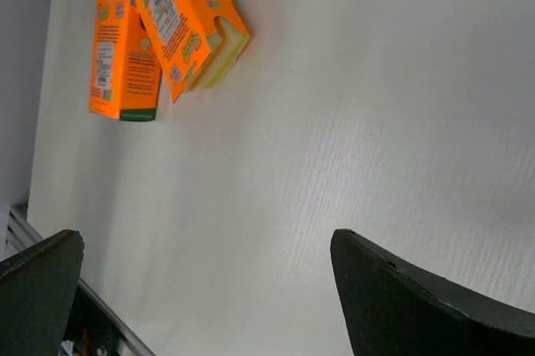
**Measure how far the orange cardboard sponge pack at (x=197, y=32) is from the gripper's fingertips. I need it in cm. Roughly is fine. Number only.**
23

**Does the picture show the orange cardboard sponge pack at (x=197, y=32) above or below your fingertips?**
above

